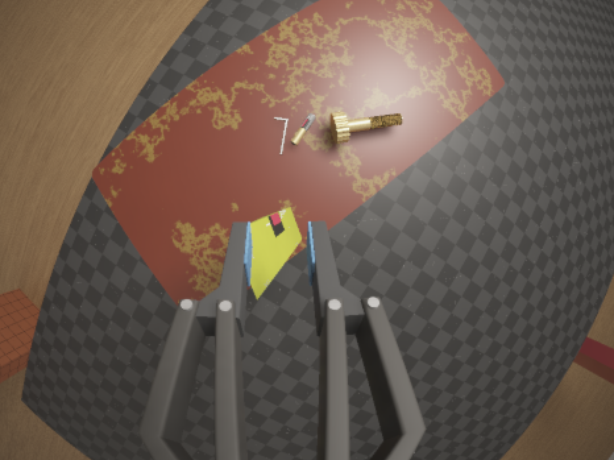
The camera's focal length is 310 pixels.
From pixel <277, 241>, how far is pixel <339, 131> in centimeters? approx. 15.7 cm
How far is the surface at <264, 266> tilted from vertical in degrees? approx. 10°
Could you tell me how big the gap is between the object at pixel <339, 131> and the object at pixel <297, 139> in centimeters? approx. 1.7 cm
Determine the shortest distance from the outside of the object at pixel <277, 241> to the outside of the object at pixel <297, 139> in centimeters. approx. 7.7 cm
